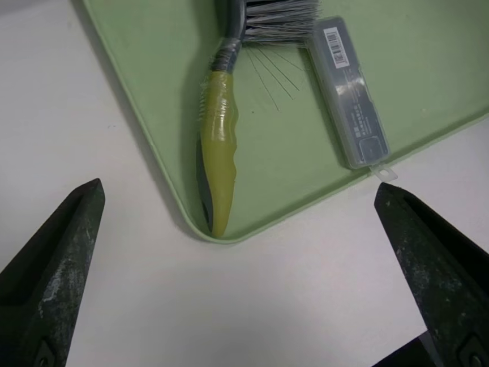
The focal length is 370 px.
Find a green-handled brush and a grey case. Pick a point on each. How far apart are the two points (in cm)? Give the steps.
Green-handled brush: pixel (218, 128), depth ~ 25.7 cm
Grey case: pixel (348, 94), depth ~ 29.5 cm
Offset across the image ~ 11.2 cm
Depth offset = 29.5 - 25.7 = 3.8 cm
Total distance = sqrt(offset across the image**2 + depth offset**2) = sqrt(11.2**2 + 3.8**2) = 11.8 cm
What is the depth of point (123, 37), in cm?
28.1
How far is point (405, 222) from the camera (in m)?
0.105
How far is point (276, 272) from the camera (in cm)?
28.8
